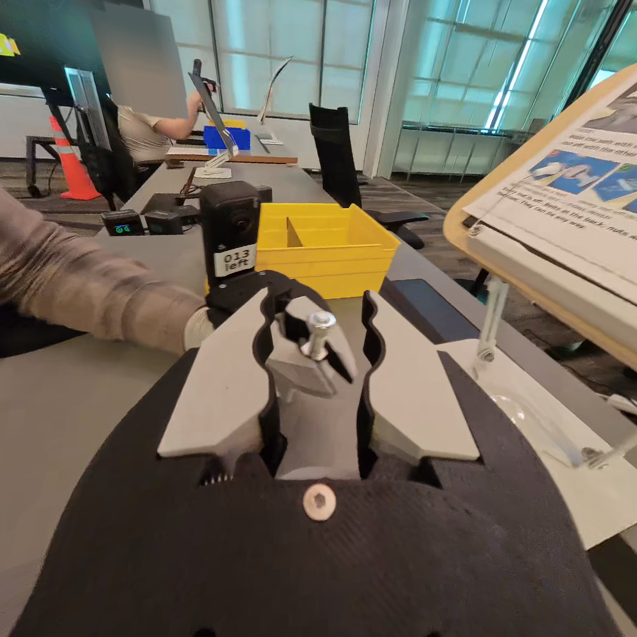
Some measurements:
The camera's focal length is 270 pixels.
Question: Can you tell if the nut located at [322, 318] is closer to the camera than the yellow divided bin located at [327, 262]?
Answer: Yes.

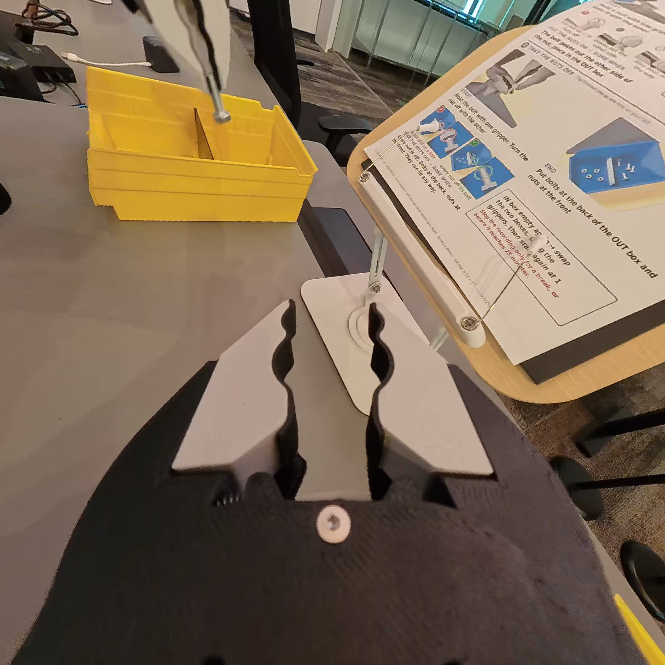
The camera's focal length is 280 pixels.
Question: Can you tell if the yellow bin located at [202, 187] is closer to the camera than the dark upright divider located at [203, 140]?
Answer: Yes.

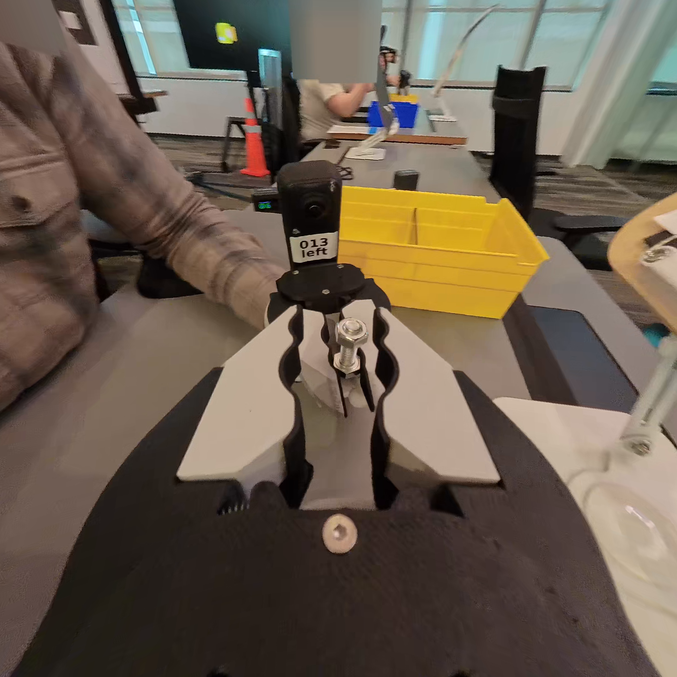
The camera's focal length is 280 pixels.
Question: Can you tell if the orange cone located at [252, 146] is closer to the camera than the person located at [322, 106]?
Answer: No.

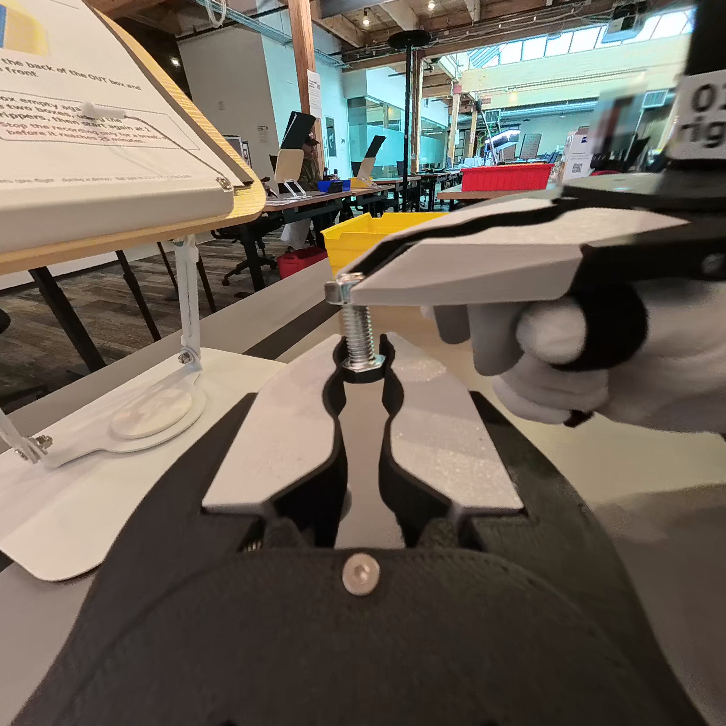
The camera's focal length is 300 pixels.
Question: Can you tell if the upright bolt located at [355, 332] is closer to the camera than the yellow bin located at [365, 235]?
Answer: Yes.

